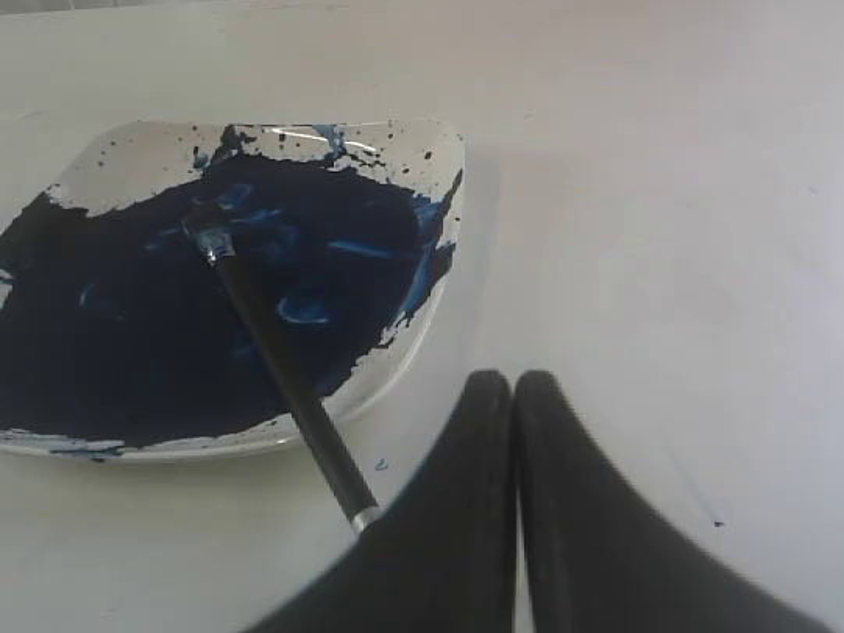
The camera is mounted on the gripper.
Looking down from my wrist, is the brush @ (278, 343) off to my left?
Yes.

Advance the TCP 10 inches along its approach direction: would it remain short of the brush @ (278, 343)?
No.

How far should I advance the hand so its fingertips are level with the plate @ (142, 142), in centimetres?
The plate @ (142, 142): 36.3 centimetres.

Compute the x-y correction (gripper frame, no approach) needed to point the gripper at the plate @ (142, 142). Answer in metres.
Go 0.214 metres left and 0.044 metres down.

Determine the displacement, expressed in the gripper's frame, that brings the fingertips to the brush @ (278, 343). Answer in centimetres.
You'd move 9.7 centimetres left, 9.6 centimetres down and 20.5 centimetres forward.

